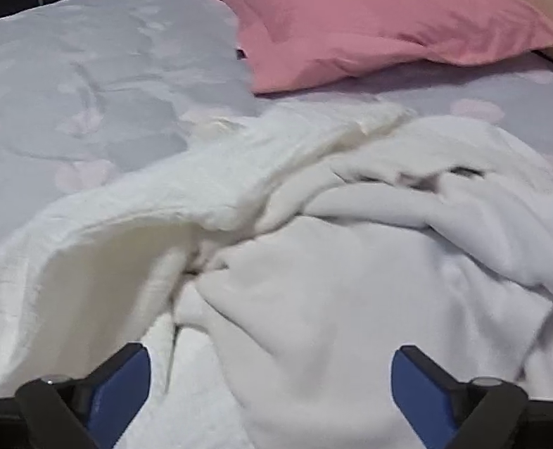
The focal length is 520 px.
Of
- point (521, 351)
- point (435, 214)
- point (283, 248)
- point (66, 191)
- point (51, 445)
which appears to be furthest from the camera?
point (66, 191)

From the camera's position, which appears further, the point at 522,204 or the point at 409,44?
the point at 409,44

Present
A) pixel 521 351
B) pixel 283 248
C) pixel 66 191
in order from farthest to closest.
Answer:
pixel 66 191 → pixel 283 248 → pixel 521 351

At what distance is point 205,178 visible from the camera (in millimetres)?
358

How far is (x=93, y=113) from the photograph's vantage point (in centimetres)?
71.2

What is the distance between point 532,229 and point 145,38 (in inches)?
34.92

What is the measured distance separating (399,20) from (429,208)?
513mm

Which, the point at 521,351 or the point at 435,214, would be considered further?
the point at 435,214

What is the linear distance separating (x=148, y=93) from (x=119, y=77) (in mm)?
98

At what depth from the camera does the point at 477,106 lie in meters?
0.647

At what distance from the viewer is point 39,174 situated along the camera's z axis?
1.965 ft

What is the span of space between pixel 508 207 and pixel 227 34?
782 mm

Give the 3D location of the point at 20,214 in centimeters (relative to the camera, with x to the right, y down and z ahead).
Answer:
(-28.5, -1.2, 53.9)

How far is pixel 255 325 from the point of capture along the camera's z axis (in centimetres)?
27.0

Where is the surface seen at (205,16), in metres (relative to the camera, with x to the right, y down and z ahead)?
(-0.149, -0.433, 1.032)

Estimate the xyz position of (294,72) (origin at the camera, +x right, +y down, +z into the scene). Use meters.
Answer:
(0.024, -0.206, 0.693)

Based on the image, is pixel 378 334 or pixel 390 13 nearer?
pixel 378 334

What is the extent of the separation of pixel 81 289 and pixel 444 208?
8.67 inches

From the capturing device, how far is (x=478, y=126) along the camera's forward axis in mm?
370

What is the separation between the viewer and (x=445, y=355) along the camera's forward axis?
235 mm

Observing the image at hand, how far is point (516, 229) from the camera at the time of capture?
0.818 feet

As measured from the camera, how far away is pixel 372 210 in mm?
280

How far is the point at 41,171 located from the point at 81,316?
35.6 centimetres
